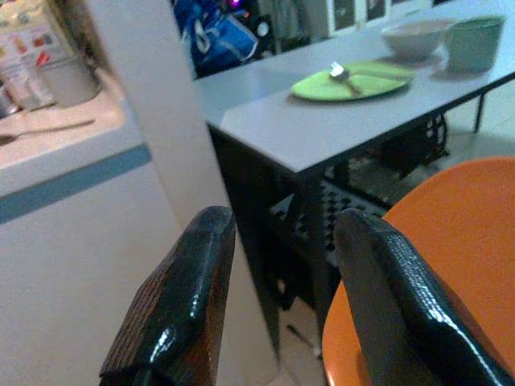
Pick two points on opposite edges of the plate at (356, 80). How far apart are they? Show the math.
Physical span ≈ 23.9 cm
Edge pixels: (292, 93), (411, 70)
Span in pixels = √((411 − 292)² + (93 − 70)²) = 121 px
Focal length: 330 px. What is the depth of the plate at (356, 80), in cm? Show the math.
Distance from the camera = focal length × physical span / span in pixels = 330 × 23.9 / 121 = 65.2 cm
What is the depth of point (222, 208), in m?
0.095
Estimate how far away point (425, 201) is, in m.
0.266
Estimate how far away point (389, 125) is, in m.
0.493
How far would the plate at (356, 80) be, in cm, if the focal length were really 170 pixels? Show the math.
Distance from the camera = focal length × physical span / span in pixels = 170 × 23.9 / 121 = 33.6 cm
